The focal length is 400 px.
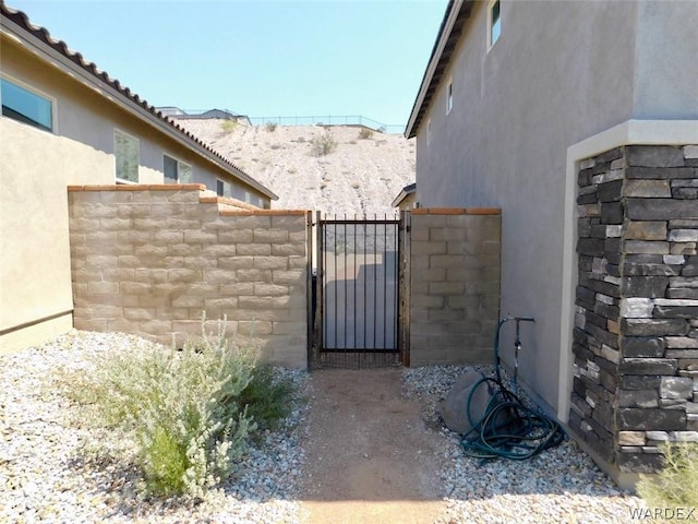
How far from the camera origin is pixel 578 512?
286 centimetres

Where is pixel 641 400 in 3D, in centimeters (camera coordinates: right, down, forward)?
(218, 103, 297)

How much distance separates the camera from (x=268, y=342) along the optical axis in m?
5.62

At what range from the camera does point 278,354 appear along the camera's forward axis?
5617mm

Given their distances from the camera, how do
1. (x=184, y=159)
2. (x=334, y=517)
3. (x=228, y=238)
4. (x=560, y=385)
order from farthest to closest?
1. (x=184, y=159)
2. (x=228, y=238)
3. (x=560, y=385)
4. (x=334, y=517)

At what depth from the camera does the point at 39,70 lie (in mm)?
5098

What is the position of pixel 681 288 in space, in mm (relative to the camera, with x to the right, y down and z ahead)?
(2430, 196, 2920)

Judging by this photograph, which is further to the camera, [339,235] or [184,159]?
[339,235]

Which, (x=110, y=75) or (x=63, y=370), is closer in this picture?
(x=63, y=370)

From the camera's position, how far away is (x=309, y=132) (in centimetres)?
4925

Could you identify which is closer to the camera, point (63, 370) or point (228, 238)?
point (63, 370)

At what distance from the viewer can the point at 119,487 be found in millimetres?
3010

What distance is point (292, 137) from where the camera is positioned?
48344 millimetres

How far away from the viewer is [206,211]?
18.2 feet

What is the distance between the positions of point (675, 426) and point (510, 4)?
5.11 metres

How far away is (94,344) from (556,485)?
5587mm

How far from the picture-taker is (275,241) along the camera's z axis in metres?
5.53

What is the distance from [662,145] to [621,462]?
2346mm

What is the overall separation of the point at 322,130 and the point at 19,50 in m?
47.5

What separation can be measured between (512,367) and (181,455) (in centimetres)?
407

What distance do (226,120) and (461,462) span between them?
51.1m

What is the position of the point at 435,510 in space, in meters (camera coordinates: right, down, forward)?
(0.65, 1.85, 2.97)

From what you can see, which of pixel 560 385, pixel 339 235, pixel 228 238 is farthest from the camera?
pixel 339 235
